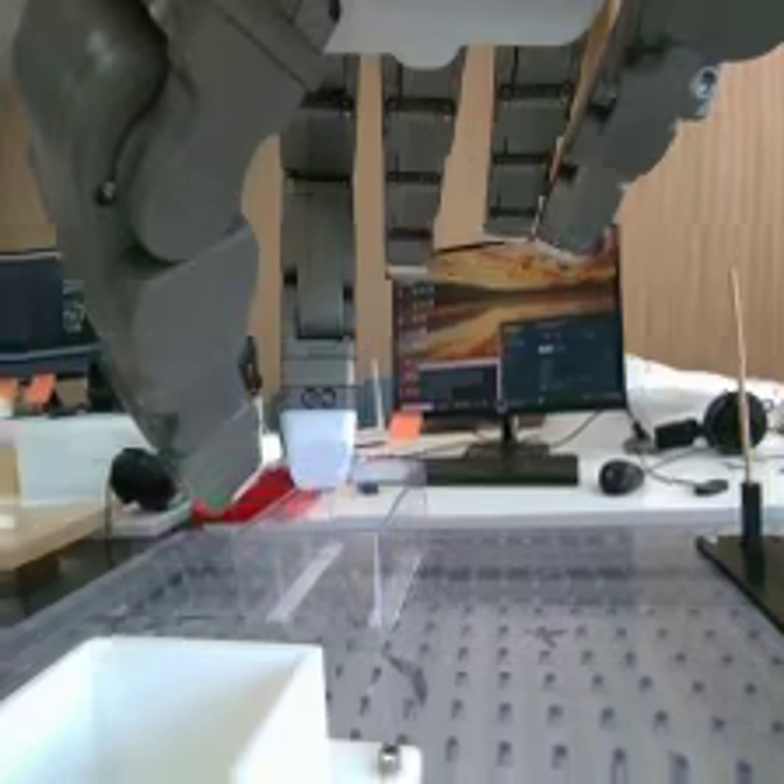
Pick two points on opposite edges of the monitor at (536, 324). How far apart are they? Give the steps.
Actual size ≈ 51.1 cm
Opposite edges: (396, 332), (620, 320)
Size in the image = sqrt((620 - 396)^2 + (332 - 320)^2) = 224 px
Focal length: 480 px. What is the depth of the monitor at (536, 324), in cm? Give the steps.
Depth = focal length * actual size / size in the image = 480 * 51.1 / 224 = 109.5 cm
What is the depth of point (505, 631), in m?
0.310
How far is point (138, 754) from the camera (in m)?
0.189
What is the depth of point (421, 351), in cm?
117.7
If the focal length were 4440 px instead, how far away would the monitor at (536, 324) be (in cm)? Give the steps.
Depth = focal length * actual size / size in the image = 4440 * 51.1 / 224 = 1012.9 cm
